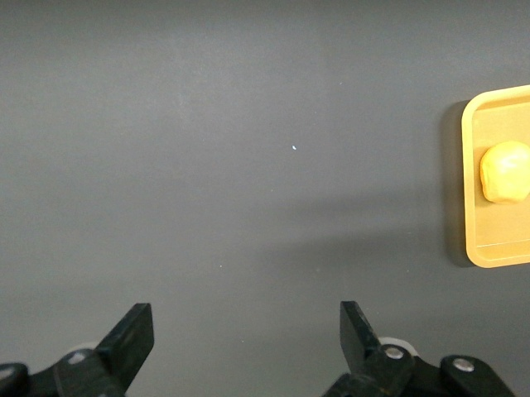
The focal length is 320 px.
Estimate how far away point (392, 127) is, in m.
0.478
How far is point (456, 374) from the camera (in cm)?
9.3
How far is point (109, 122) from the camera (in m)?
0.484
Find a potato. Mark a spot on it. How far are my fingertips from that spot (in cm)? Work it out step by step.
Where the fingertips would meet: at (247, 323), depth ≈ 16.4 cm
Potato: at (505, 171), depth ≈ 44.5 cm
Ahead = object depth - fingertip depth = 44.5 - 16.4 = 28.1 cm
Right of the fingertips ≈ 34.4 cm
Down from the fingertips ≈ -10.5 cm
Total distance = √(ahead² + right² + down²) = √(28.1² + 34.4² + (-10.5)²) = 45.6 cm
